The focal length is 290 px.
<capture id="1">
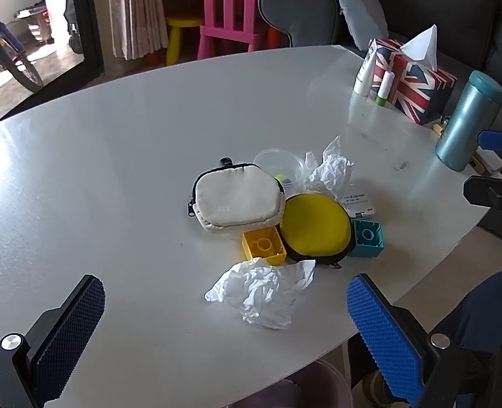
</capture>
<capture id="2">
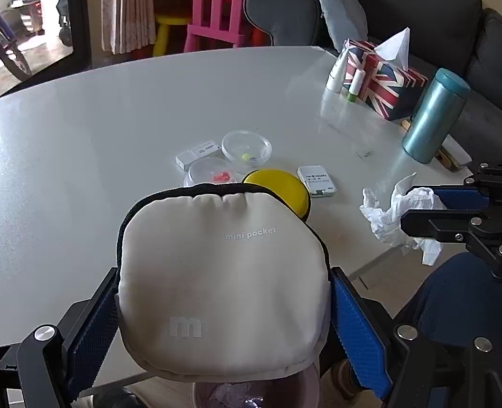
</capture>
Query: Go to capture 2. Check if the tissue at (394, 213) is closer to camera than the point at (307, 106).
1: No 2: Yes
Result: 2
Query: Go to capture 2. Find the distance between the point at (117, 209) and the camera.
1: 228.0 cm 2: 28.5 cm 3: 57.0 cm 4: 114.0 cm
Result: 2
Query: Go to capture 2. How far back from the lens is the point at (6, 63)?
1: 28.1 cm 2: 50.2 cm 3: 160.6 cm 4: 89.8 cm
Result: 4
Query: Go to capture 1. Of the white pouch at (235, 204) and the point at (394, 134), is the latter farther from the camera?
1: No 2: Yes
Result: 2
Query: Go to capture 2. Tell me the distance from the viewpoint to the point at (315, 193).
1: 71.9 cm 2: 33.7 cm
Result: 2
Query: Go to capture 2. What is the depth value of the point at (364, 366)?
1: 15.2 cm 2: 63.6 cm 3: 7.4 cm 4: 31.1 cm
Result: 3
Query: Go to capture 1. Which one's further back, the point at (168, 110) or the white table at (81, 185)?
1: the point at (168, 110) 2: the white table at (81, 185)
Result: 1
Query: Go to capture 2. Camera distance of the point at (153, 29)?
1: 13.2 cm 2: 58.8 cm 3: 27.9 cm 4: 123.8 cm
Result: 4
